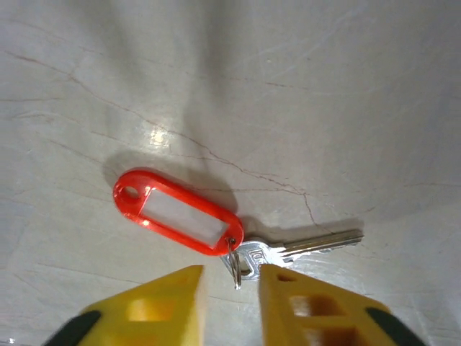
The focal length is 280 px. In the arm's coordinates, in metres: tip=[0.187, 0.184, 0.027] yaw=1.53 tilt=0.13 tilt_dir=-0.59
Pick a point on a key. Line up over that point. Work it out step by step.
Key: pixel (255, 252)
Spot straight below the gripper: (234, 244)
Offset right in the image ~ 0.008 m
Offset up in the image ~ -0.006 m
Image right, in the arm's axes = (cos(yaw), sin(yaw)) = (cos(1.53), sin(1.53)) = (0.041, 0.999)
Image up, in the arm's axes = (-sin(yaw), cos(yaw)) = (-0.999, 0.041)
Move = offset right * image right + offset up * image up = 0.008 * (0.041, 0.999) + (-0.006) * (-0.999, 0.041) = (0.006, 0.008) m
New position = tip + move = (0.187, 0.184) + (0.006, 0.008) = (0.193, 0.192) m
Distance to move = sqrt(0.006**2 + 0.008**2) = 0.010 m
Lined up to begin with (within 0.02 m)? 0.010 < 0.02, so yes
